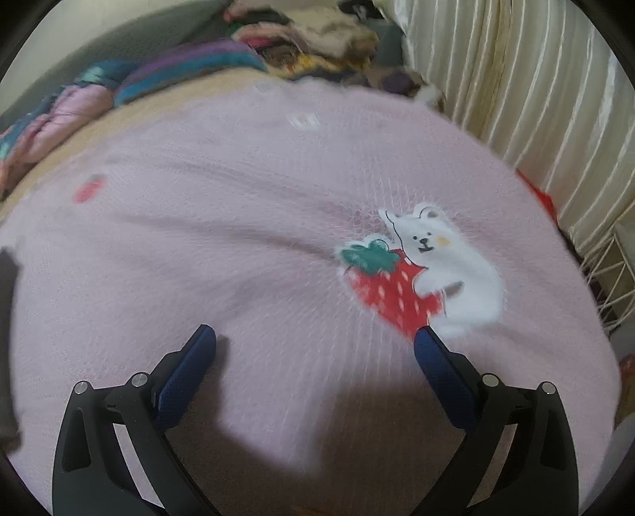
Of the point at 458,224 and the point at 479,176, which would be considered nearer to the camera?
the point at 458,224

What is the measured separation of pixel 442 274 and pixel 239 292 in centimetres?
10.5

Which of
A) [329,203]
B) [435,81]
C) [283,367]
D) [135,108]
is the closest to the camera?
[283,367]

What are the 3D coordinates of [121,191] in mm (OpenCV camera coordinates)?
(-186, -67, 172)

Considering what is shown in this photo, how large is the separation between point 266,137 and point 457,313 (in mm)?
214

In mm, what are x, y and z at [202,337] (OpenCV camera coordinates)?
(-46, 31, 88)

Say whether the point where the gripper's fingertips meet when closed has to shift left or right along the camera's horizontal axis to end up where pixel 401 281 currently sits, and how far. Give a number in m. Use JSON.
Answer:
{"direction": "right", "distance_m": 0.043}

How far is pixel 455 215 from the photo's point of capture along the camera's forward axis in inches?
5.41

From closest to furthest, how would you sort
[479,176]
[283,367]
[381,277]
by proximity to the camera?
[283,367] < [381,277] < [479,176]

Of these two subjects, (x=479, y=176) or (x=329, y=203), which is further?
(x=479, y=176)

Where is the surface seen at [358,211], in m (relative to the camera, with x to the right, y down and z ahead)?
(0.025, -0.029, 0.142)

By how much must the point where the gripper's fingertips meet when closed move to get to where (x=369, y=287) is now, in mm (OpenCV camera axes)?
(25, -23, -13)

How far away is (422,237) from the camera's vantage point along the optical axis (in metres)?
0.130

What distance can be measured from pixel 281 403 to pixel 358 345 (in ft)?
0.133

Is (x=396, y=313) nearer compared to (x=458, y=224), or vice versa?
(x=396, y=313)

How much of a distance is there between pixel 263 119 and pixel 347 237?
0.205m

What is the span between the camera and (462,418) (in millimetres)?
56

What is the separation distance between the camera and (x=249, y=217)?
14.1 centimetres

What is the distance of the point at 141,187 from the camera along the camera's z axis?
6.72 inches

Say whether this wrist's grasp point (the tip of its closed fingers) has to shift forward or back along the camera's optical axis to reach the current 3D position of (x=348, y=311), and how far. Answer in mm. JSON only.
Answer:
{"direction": "back", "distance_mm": 20}

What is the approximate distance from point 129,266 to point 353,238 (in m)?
0.138

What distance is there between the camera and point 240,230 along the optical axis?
13.5 centimetres

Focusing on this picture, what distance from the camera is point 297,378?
0.296ft

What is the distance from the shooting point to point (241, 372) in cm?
9.1

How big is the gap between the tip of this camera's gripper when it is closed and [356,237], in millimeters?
53

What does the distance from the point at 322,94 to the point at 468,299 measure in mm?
353

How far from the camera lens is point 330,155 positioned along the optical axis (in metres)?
0.184
